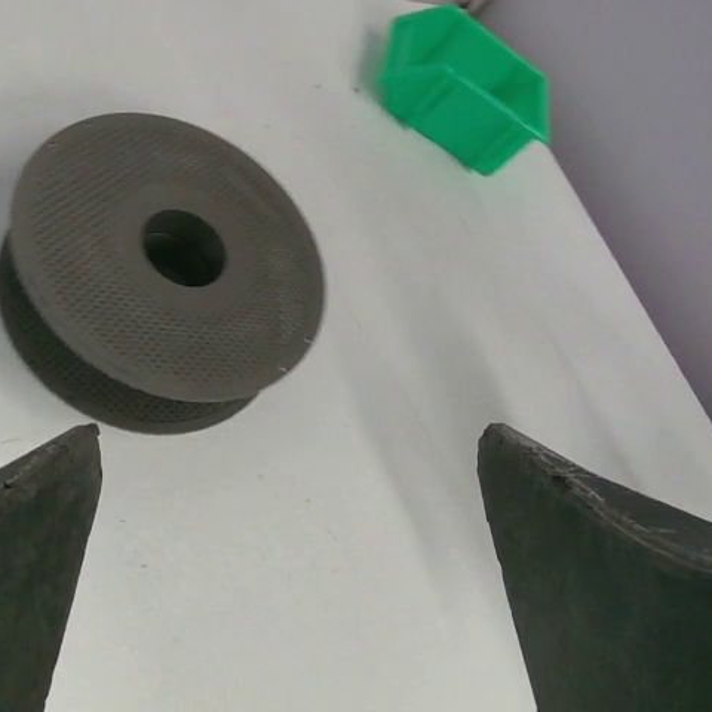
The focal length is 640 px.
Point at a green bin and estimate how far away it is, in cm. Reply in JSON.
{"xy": [465, 89], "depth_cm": 62.4}
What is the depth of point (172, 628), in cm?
36.0
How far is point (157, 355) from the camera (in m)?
0.35
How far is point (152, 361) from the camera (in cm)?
34.5
